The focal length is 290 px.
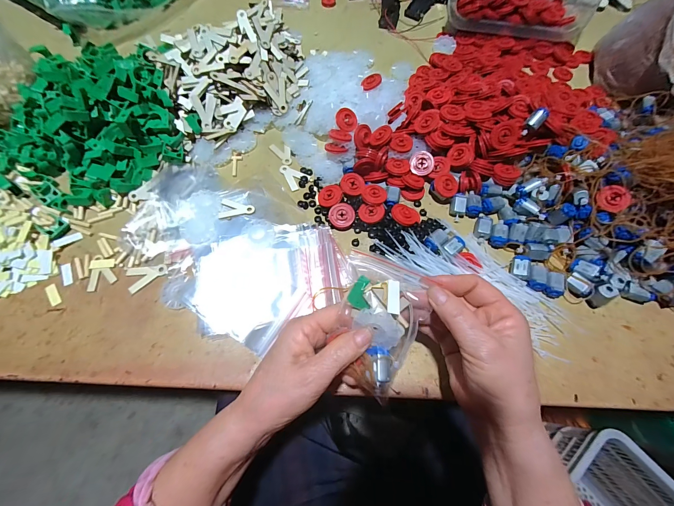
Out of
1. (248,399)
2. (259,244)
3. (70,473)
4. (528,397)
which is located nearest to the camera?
(528,397)

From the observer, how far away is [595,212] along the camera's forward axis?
13.57 inches

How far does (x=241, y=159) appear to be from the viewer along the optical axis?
417 mm

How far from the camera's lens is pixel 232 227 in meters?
0.36

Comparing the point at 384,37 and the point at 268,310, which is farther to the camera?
the point at 384,37

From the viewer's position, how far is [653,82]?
426 millimetres

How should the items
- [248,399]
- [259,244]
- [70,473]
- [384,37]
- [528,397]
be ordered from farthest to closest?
[70,473] > [384,37] > [259,244] > [248,399] > [528,397]

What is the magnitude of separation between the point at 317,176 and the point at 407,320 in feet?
0.78

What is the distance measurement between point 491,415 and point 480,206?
25.5cm

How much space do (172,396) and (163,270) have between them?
71.5 cm

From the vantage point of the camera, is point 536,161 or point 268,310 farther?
point 536,161

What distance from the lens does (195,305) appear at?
1.062 ft

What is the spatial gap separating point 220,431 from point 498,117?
0.47 metres

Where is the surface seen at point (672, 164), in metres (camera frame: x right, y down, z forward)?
(0.365, -0.097, 0.317)

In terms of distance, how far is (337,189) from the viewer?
378 mm

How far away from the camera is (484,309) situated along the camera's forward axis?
0.784 feet

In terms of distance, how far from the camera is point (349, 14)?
56.1 cm

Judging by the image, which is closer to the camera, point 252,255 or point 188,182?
point 252,255

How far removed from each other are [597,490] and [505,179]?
101.5cm

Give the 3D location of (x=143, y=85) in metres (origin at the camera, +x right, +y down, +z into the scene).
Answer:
(-0.259, -0.224, 0.391)

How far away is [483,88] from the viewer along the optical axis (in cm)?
44.2

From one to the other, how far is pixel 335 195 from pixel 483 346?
0.24m

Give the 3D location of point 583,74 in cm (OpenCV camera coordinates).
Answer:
(43.5, -31.6, 51.6)
